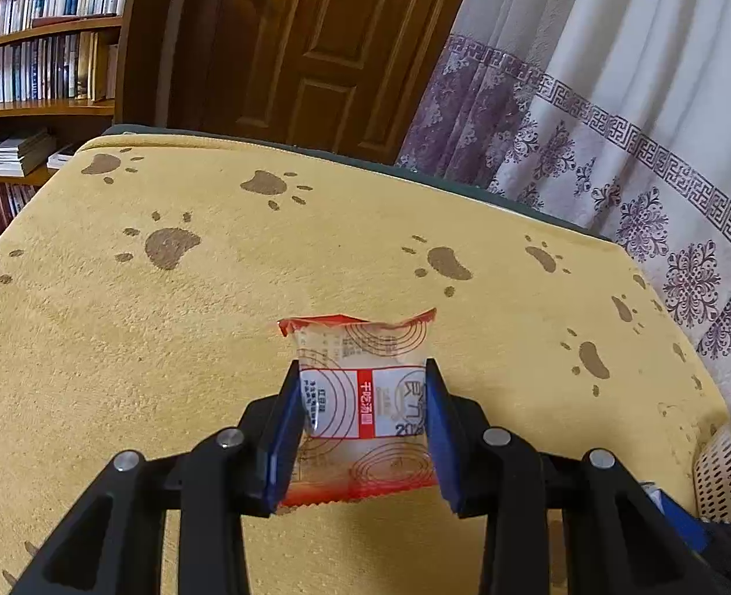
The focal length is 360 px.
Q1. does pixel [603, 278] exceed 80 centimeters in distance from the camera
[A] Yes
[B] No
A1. [B]

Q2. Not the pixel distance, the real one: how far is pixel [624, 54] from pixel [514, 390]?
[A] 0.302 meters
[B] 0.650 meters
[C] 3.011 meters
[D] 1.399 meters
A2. [B]

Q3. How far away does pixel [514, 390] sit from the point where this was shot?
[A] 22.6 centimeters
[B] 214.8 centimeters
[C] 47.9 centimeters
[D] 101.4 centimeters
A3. [A]

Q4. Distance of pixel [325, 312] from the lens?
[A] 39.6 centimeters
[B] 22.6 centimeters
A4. [B]

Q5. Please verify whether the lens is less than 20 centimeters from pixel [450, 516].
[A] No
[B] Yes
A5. [B]

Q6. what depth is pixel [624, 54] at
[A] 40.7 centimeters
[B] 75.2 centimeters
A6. [A]

